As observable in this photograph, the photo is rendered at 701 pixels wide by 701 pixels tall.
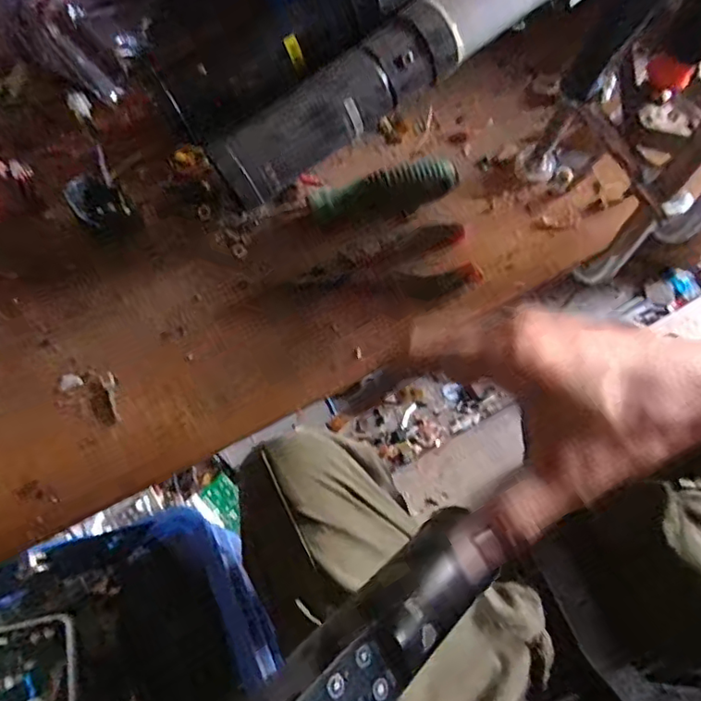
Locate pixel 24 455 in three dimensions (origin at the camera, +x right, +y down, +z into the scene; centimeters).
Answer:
(-21.4, 6.9, 38.1)

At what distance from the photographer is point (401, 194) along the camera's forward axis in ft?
1.387

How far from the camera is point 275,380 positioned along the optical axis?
0.397 m

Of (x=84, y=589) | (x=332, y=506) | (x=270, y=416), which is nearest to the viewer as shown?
(x=270, y=416)

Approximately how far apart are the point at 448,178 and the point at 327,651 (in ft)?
1.020

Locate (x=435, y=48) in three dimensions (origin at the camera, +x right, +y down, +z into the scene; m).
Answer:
(0.060, -0.214, 0.411)

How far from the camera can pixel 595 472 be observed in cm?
24.1

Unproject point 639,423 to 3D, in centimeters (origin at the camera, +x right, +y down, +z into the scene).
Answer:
(12.1, 3.0, 24.3)

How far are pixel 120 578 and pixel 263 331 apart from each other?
432mm

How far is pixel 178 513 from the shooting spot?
70.5cm

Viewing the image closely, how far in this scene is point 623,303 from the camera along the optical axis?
1202mm

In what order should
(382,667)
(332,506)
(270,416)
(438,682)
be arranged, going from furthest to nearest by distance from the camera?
(332,506), (438,682), (270,416), (382,667)

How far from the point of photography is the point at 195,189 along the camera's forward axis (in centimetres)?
43.9

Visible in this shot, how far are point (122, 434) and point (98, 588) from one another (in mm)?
364

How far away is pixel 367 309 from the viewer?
408 millimetres

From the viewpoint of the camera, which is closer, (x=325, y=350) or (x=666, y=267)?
(x=325, y=350)

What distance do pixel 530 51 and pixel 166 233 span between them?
33.2 centimetres

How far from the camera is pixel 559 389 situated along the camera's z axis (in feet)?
0.801

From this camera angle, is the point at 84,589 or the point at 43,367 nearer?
the point at 43,367

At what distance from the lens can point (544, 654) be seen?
47.0 centimetres

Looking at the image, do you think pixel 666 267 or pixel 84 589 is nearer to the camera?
pixel 84 589

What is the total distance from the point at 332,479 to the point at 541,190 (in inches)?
12.39

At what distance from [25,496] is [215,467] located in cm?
74.8
